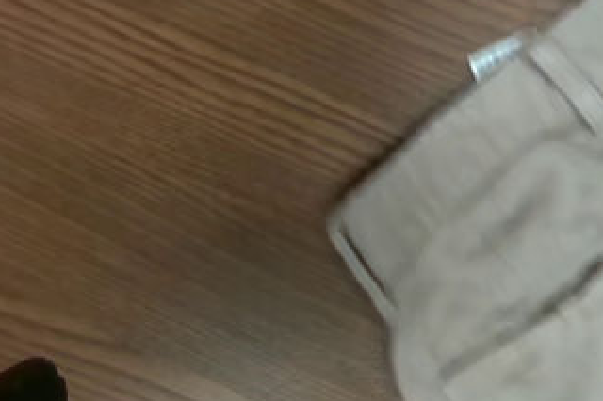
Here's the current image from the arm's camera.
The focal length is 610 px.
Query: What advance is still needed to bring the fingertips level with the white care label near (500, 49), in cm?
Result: about 22.3 centimetres
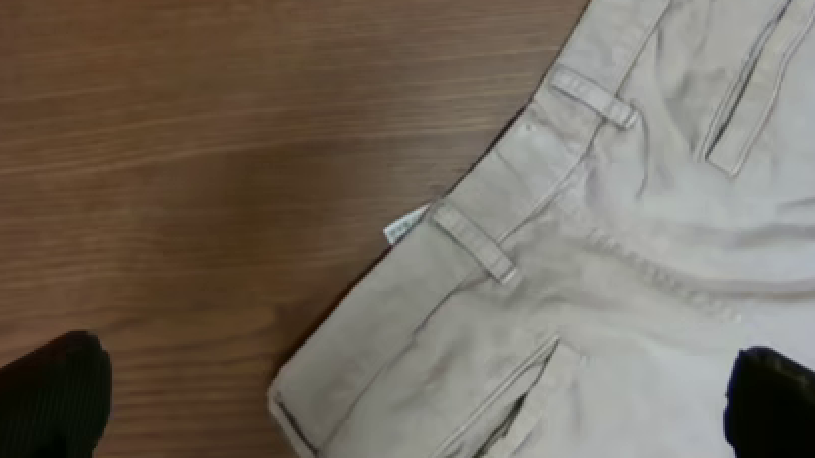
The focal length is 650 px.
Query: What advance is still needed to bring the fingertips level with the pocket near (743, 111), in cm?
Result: about 27.3 centimetres
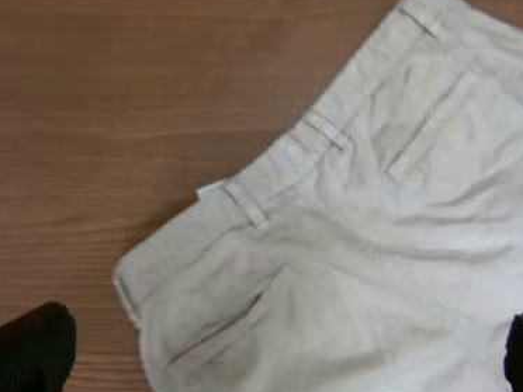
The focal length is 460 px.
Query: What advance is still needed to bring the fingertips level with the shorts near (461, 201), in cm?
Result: about 30.9 centimetres
